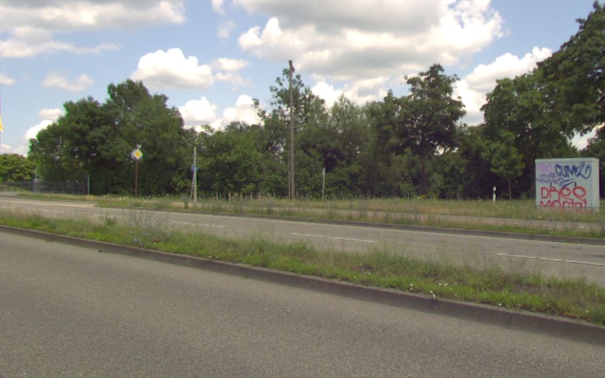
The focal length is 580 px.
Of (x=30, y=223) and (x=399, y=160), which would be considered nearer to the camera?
(x=30, y=223)

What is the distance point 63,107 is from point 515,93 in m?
43.7

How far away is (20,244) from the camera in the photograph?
1311 cm

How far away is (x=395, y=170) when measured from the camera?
4829 cm

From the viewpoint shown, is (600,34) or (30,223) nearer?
(30,223)

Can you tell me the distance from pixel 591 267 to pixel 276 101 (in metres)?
52.2

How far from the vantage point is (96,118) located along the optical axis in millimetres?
50480

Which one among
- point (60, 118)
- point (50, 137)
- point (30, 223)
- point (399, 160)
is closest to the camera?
point (30, 223)

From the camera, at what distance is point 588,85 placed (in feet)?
115

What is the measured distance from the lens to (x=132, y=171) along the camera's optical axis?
49.5 meters

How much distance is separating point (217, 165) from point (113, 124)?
43.6ft

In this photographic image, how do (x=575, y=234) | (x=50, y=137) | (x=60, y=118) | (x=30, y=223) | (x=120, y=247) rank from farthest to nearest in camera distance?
(x=60, y=118), (x=50, y=137), (x=30, y=223), (x=575, y=234), (x=120, y=247)

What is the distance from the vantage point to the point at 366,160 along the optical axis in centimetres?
4850

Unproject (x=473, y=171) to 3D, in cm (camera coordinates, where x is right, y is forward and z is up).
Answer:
(2021, 6681, 194)

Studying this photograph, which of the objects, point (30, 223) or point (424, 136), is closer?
point (30, 223)

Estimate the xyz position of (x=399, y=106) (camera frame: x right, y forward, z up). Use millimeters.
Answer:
(7152, 41922, 5927)

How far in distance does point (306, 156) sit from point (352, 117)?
610 centimetres

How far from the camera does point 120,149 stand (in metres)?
48.5

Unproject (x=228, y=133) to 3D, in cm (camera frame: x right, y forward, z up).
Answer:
(-581, 4726, 440)

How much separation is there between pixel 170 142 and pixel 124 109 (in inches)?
214

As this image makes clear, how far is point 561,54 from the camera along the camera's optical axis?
124 ft

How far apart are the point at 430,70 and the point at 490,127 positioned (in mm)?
23278

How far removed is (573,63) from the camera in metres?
37.3
